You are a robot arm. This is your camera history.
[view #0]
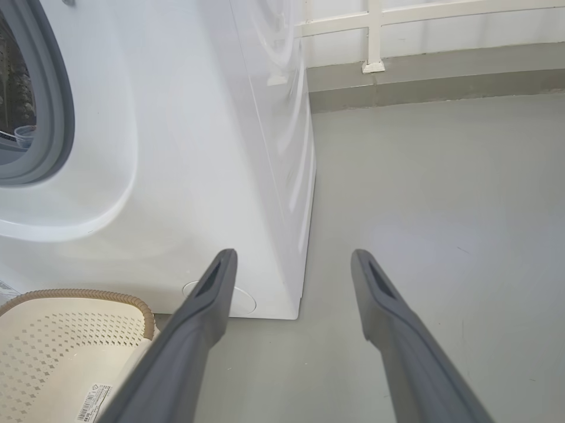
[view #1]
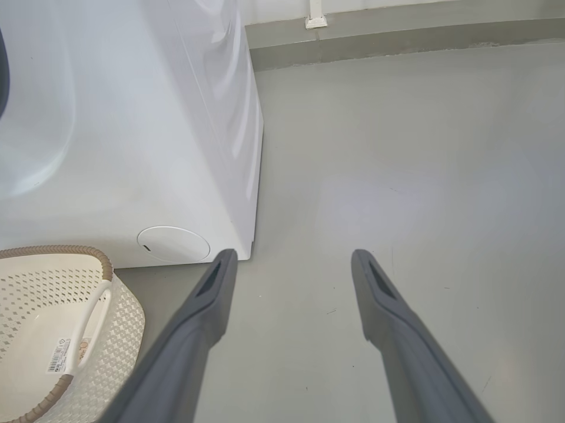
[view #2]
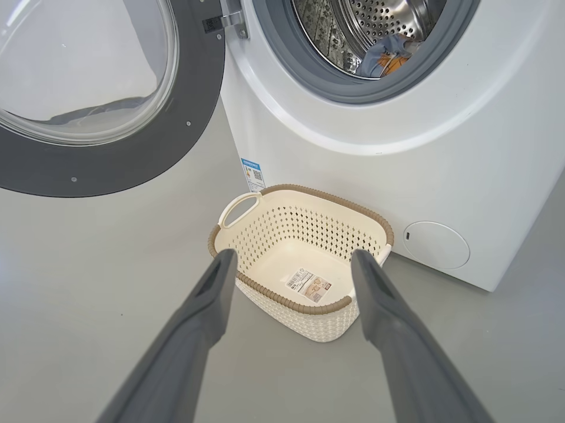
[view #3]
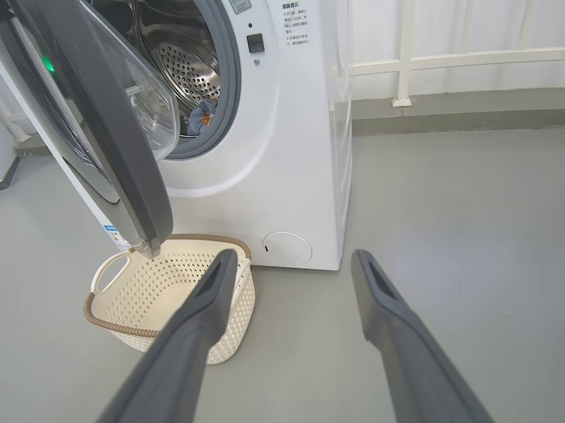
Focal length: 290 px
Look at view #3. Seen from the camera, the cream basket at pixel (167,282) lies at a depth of 0.651m.
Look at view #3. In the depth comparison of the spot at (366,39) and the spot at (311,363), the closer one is the spot at (311,363).
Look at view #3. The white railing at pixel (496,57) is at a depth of 0.982m.
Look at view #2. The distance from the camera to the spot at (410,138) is 0.400m.
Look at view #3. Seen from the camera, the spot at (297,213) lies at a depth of 0.529m.
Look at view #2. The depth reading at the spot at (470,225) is 0.407m.
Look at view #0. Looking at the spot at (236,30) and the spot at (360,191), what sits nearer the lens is the spot at (236,30).
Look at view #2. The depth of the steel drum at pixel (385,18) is 0.607m.
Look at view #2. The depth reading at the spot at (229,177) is 0.879m.
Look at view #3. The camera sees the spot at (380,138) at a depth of 1.107m.
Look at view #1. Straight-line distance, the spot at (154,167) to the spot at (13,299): 0.366m.
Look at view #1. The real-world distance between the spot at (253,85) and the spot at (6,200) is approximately 0.453m.
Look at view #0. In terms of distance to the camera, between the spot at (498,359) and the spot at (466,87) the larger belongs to the spot at (466,87).
